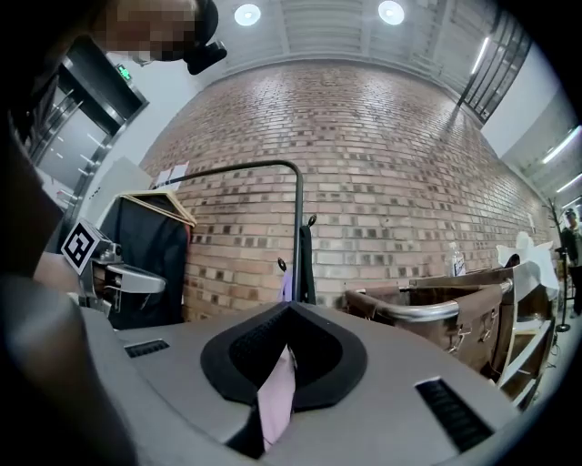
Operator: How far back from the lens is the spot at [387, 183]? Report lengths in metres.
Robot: 0.665
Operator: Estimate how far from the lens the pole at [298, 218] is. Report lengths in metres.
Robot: 0.420
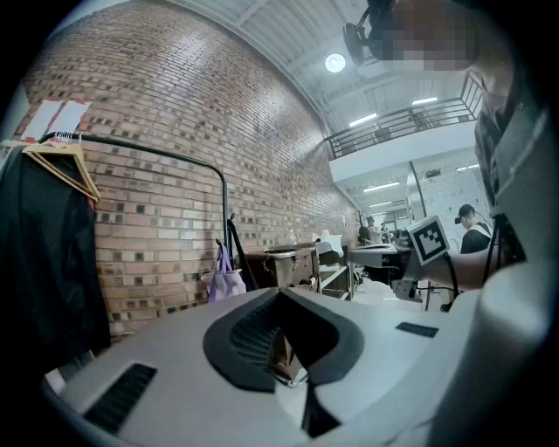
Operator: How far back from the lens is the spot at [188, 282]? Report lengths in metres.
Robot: 0.622
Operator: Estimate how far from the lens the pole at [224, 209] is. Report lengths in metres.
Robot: 0.650
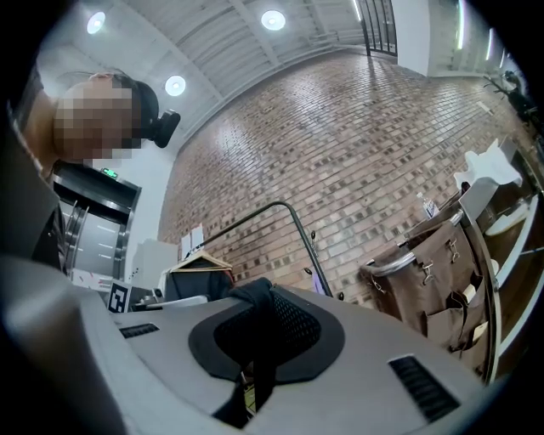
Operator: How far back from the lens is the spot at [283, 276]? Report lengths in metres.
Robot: 0.773
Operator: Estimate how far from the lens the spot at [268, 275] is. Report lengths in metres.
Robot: 0.819
